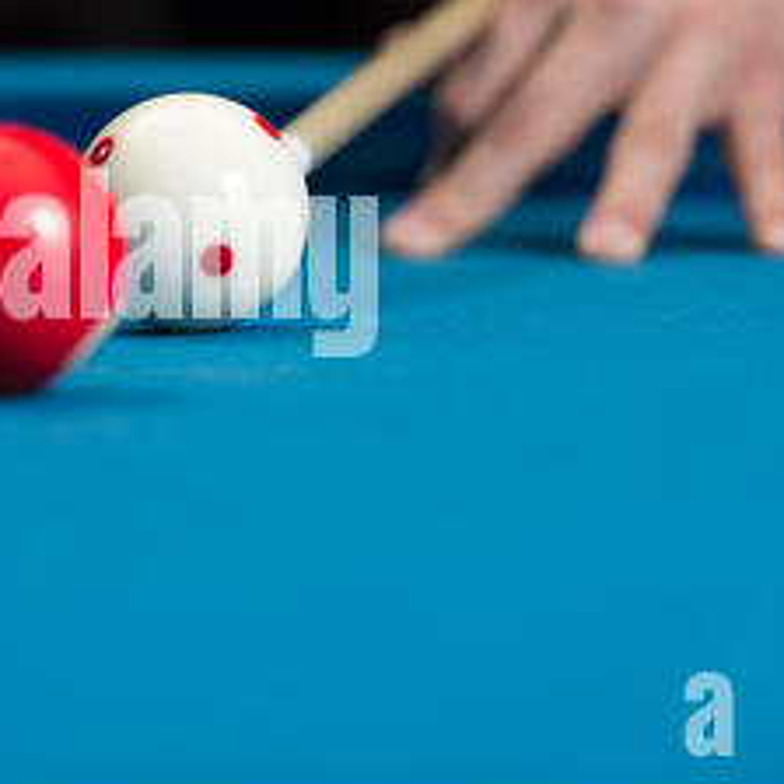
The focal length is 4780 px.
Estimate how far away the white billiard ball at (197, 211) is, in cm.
102.7
